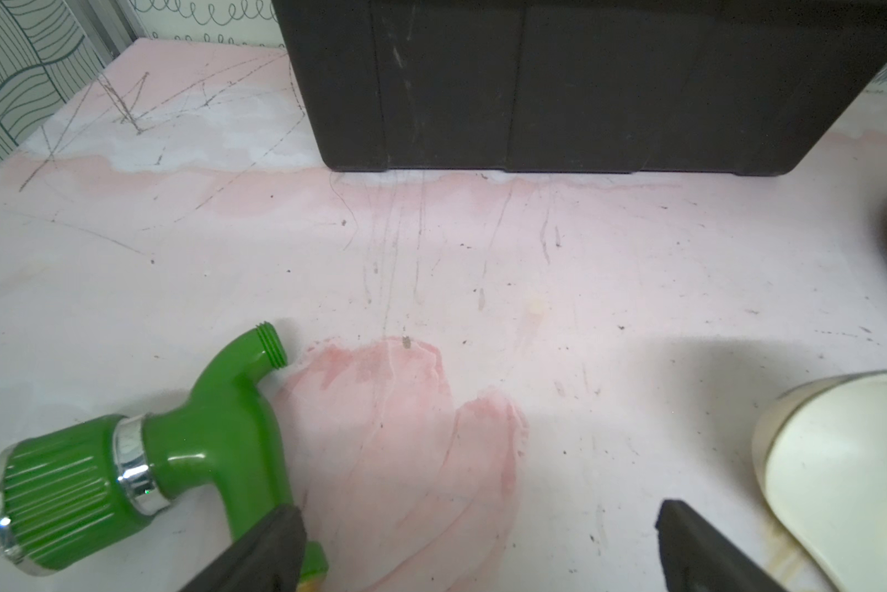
TCP lateral offset to the spoon at (863, 444): Right: 15.0 cm
forward reach from the jaw tips to the spoon at (863, 444): 4.5 cm
